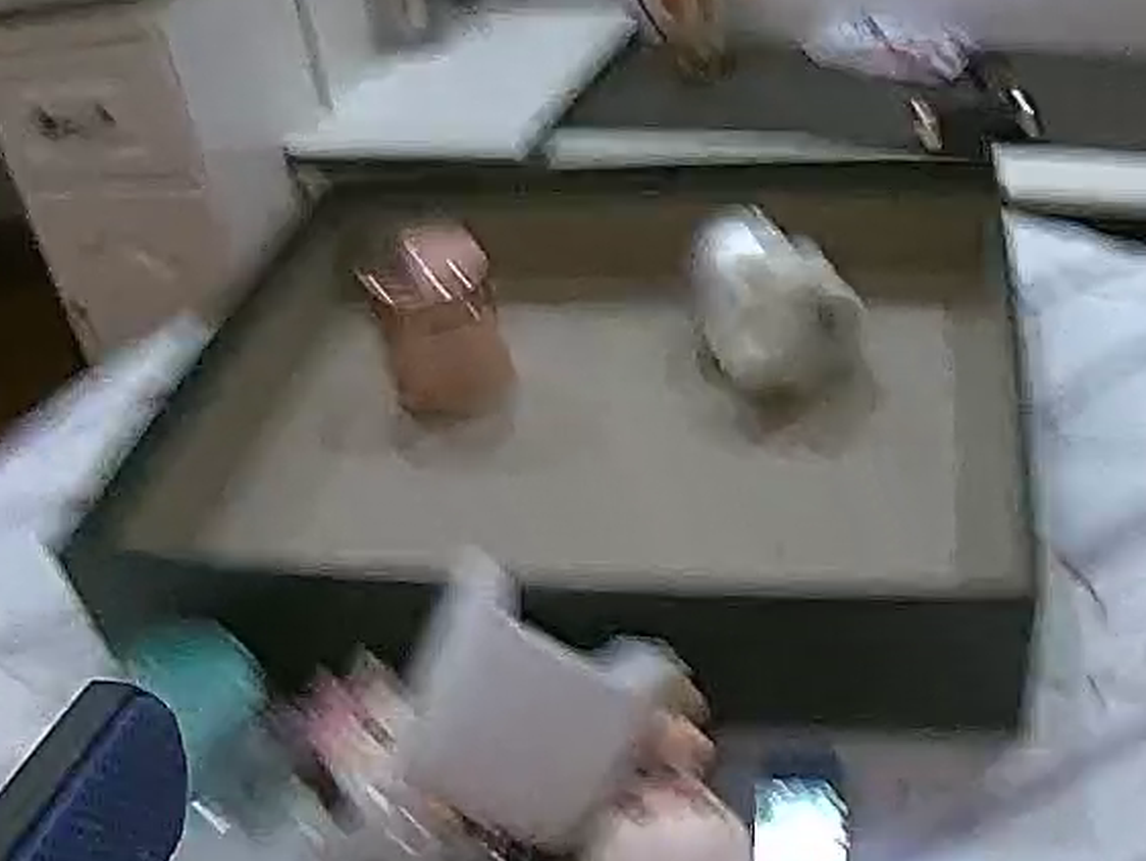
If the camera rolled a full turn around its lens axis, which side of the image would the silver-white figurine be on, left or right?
right
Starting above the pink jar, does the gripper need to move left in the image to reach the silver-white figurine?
no
